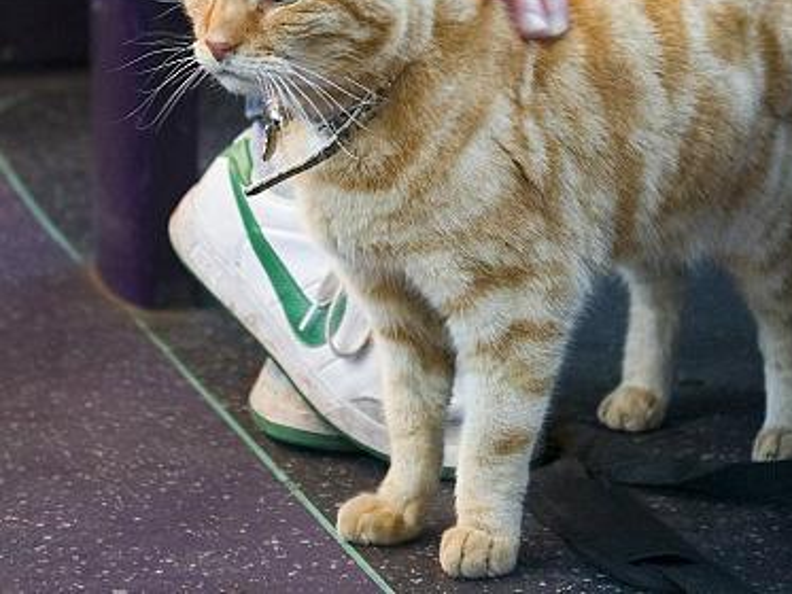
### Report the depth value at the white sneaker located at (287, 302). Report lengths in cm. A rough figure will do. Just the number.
198

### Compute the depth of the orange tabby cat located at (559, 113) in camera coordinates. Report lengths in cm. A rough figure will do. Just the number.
176

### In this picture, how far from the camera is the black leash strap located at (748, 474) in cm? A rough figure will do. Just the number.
188

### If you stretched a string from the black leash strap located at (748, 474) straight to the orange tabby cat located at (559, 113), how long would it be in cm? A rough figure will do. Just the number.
29

